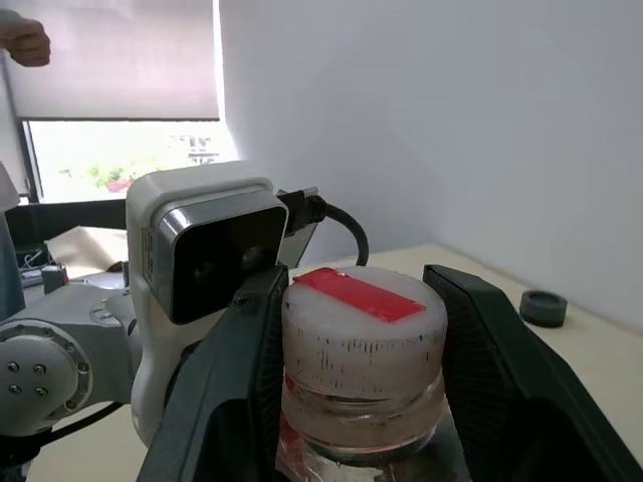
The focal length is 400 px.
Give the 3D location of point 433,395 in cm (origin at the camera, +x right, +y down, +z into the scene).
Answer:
(2.6, 3.3, 8.5)

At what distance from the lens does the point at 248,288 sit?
0.09 m

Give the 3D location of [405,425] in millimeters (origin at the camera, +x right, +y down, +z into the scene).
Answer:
(19, 39, 85)

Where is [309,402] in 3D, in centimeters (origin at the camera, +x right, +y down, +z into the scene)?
(-0.1, 3.3, 8.2)

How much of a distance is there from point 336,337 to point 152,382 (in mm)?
90

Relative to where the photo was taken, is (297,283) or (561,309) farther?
(561,309)

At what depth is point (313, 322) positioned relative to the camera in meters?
0.08

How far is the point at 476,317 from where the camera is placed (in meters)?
0.07

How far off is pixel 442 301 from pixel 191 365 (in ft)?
0.17

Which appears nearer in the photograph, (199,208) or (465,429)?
(465,429)

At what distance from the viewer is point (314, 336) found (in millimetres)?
78

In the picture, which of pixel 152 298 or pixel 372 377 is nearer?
pixel 372 377

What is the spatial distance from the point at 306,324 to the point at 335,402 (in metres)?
0.02

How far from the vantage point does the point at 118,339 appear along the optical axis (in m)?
0.19

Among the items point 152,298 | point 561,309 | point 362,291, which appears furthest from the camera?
point 561,309

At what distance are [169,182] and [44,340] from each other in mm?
133

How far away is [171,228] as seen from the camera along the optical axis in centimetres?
10.6

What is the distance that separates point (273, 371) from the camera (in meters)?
0.07

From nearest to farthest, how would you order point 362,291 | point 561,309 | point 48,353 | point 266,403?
1. point 266,403
2. point 362,291
3. point 48,353
4. point 561,309

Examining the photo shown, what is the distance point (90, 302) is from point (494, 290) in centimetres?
20.9

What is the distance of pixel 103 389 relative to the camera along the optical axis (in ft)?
0.66

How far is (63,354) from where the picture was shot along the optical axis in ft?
0.63

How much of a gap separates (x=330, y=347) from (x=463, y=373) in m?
0.03
